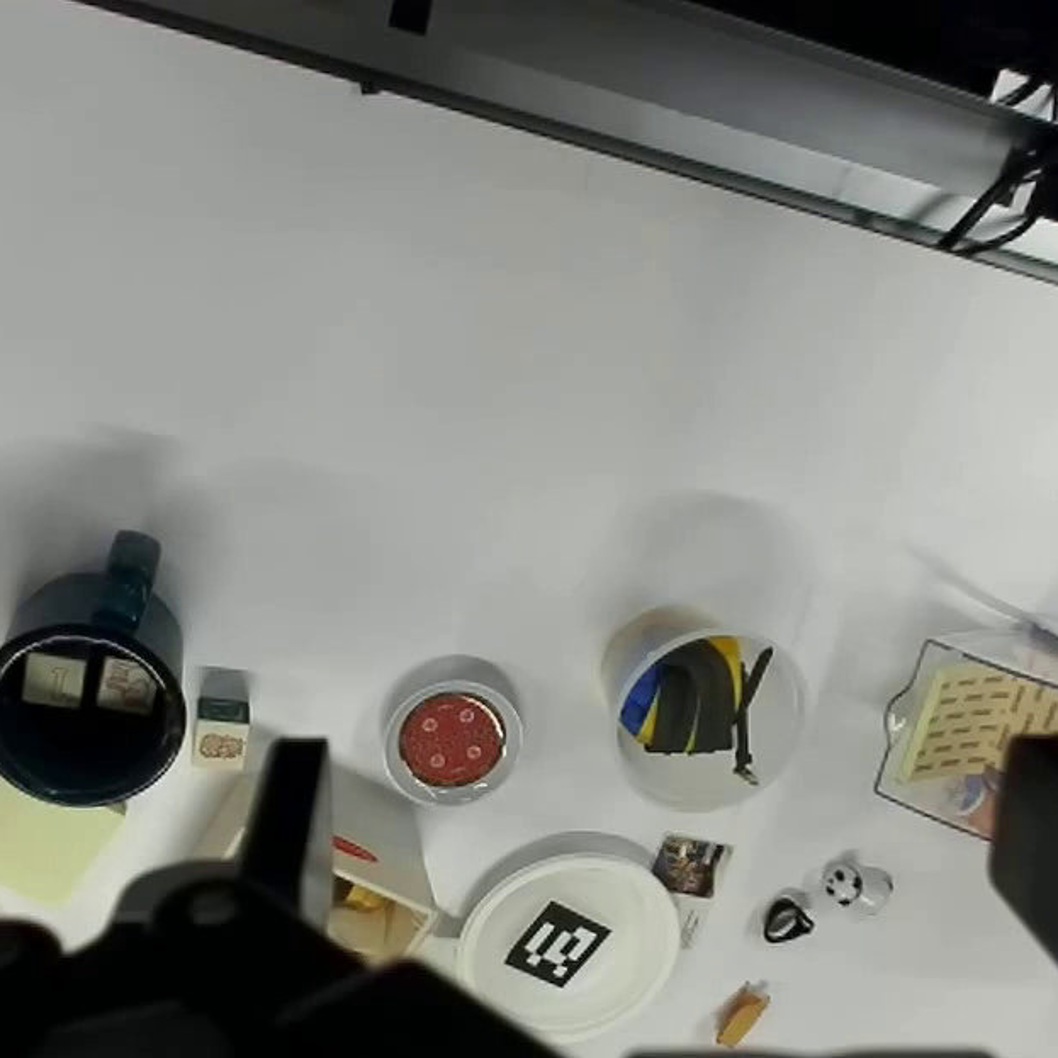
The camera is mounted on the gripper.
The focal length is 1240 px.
the dark mug located at 80,690 observed depth - 0.68 m
the red disc located at 450,727 aperture needed - 0.06 m
depth reading for the red disc located at 450,727 - 0.75 m
the dark mug located at 80,690–the white lid located at 571,931 distance - 0.37 m
